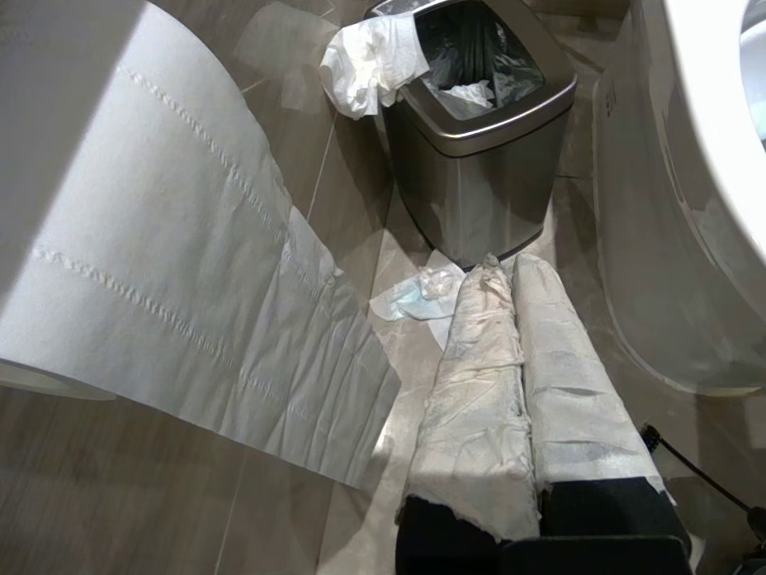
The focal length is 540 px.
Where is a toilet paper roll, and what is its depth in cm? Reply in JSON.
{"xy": [136, 275], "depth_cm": 14.0}
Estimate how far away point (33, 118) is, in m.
0.13
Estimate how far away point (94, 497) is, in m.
0.27
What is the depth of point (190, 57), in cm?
15.3
